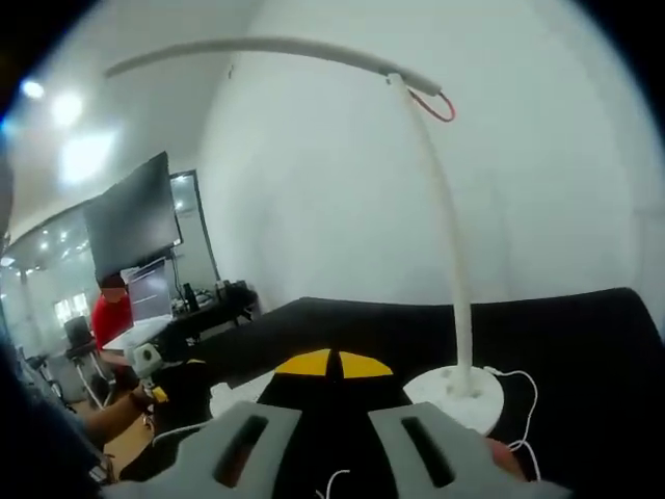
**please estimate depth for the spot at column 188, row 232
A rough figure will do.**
approx. 243 centimetres

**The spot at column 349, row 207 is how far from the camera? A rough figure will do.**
approx. 69 centimetres

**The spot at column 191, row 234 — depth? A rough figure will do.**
approx. 245 centimetres

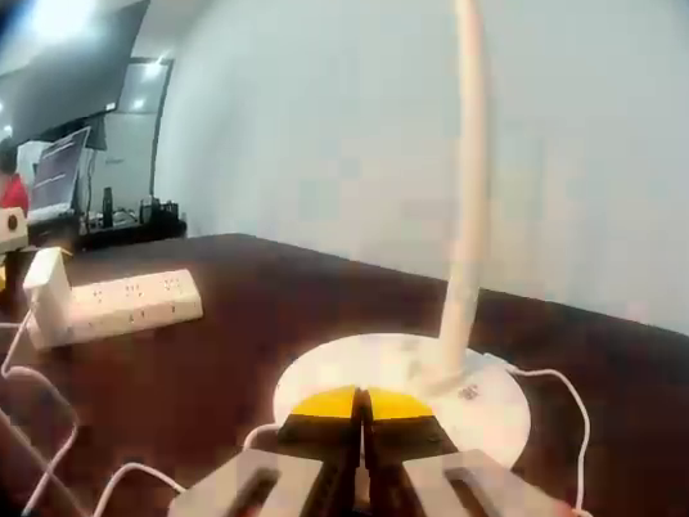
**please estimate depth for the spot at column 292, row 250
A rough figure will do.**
approx. 61 centimetres

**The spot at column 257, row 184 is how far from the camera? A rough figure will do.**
approx. 78 centimetres

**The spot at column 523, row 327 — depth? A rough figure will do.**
approx. 24 centimetres

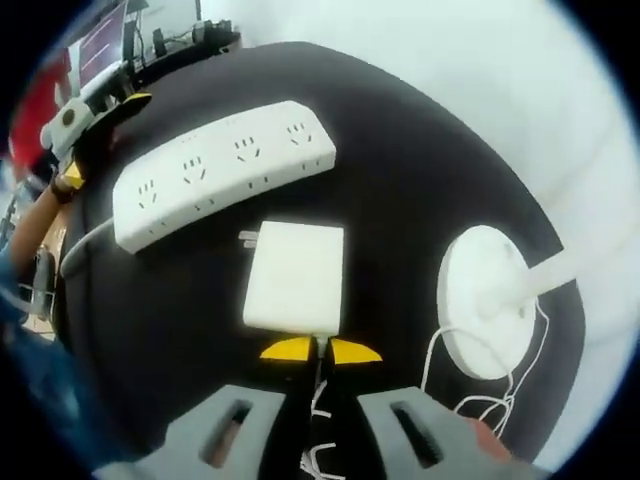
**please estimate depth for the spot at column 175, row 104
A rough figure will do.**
approx. 23 centimetres

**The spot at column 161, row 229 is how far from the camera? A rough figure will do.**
approx. 13 centimetres

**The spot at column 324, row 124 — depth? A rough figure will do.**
approx. 22 centimetres

